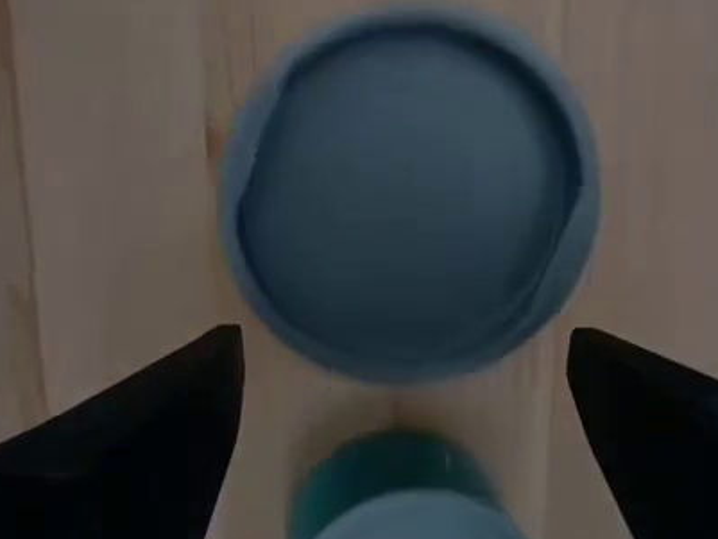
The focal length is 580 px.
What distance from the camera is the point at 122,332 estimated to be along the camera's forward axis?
0.150 metres

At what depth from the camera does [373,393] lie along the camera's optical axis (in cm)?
15.9

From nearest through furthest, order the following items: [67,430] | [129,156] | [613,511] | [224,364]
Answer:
[67,430] → [224,364] → [129,156] → [613,511]

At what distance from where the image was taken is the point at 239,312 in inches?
6.00

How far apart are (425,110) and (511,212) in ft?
0.079

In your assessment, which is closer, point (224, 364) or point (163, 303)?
point (224, 364)

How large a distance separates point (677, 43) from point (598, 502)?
0.429ft

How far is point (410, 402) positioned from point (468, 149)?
0.082m

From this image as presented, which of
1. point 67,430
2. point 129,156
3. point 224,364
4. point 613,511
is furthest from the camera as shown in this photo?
point 613,511

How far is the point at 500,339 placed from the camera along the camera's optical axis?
0.352 ft

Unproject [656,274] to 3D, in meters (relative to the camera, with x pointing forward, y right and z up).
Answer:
(0.161, 0.083, -0.001)

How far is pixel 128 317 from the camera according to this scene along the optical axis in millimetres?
150

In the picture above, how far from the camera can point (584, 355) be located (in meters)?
0.100

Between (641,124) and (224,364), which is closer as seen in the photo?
(224,364)

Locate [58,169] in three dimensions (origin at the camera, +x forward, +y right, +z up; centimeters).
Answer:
(14.3, -7.5, 2.5)

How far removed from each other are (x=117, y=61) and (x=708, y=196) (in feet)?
0.526

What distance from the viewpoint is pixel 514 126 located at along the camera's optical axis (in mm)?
102

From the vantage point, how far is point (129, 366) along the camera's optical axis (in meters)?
0.151

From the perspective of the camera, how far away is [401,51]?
98mm

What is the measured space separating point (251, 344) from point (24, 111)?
80 mm

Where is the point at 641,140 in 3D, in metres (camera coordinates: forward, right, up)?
(0.155, 0.077, 0.035)

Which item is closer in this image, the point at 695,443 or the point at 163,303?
the point at 695,443

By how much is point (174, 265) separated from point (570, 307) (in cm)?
10.7
